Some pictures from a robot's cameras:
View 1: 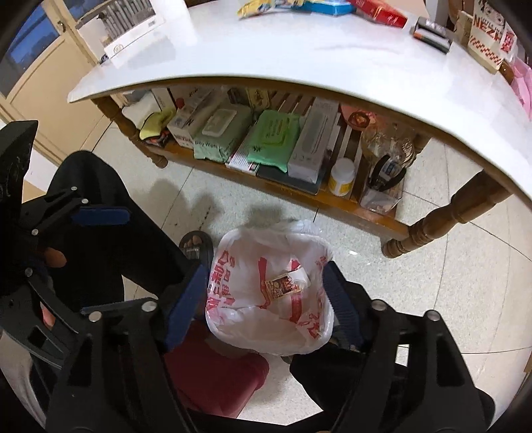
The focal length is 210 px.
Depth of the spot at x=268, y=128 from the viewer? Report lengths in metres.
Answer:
0.459 m
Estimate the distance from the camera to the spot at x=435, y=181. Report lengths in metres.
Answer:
0.572 m
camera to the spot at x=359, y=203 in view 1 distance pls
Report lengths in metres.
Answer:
0.425 m
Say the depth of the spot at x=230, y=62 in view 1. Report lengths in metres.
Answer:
0.134 m
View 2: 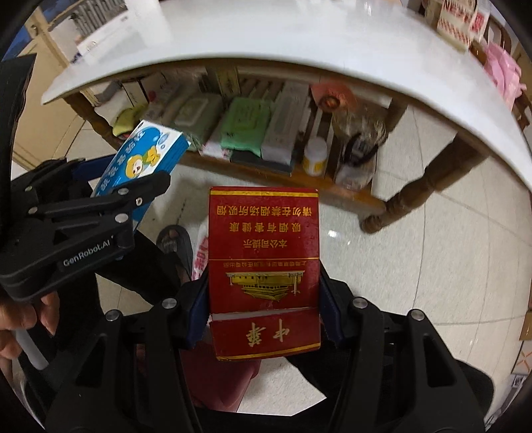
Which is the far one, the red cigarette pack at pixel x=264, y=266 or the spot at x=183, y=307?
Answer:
the red cigarette pack at pixel x=264, y=266
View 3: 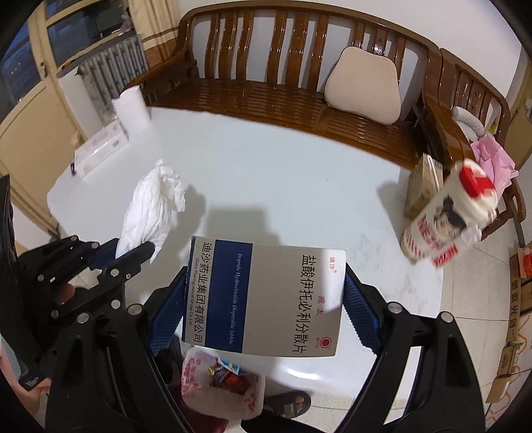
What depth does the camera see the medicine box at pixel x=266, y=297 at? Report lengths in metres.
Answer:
0.095 m
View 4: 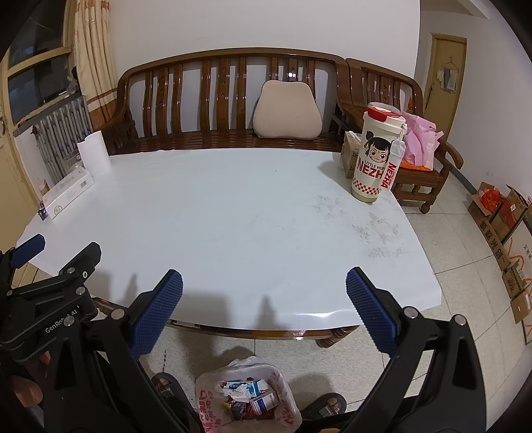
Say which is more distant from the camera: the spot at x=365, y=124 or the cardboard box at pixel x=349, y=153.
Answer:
the cardboard box at pixel x=349, y=153
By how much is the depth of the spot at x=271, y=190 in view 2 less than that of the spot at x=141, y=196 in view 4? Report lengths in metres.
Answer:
0.308 m
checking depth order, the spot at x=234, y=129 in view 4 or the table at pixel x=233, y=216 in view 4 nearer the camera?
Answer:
the table at pixel x=233, y=216 in view 4
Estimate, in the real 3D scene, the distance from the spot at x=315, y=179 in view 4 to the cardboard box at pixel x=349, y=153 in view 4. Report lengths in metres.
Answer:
0.103 m
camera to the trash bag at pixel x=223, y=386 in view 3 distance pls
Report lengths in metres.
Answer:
0.511 m
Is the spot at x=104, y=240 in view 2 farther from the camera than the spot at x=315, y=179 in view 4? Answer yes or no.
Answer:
no
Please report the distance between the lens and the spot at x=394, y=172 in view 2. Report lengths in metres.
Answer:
0.627 m
